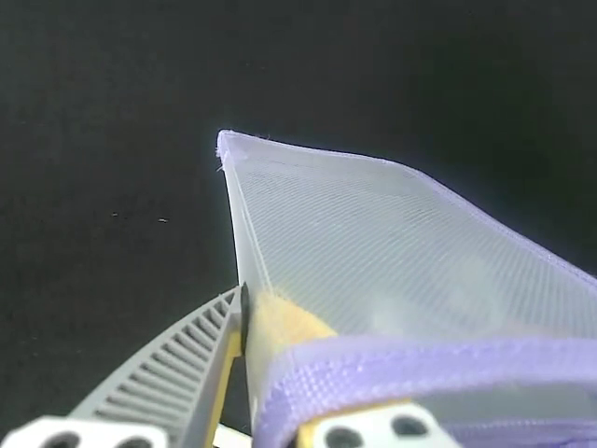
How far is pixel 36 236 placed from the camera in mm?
270

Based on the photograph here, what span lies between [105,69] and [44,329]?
0.557 feet

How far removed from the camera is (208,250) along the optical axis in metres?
0.275

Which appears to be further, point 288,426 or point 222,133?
point 222,133

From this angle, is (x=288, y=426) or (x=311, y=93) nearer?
(x=288, y=426)

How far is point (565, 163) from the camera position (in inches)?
11.23

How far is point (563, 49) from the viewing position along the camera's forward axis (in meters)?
0.285

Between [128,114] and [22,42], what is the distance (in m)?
0.081

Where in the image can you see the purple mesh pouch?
[392, 253]

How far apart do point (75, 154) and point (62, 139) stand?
12 millimetres

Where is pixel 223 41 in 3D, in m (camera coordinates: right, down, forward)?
(-0.042, -0.114, 0.275)

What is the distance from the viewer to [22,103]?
0.270 metres

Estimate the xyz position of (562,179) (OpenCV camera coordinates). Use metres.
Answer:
(0.184, -0.026, 0.285)

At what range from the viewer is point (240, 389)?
271 mm

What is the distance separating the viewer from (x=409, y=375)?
9.4 centimetres

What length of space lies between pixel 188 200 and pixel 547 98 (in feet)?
0.810

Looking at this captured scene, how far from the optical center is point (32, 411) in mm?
269
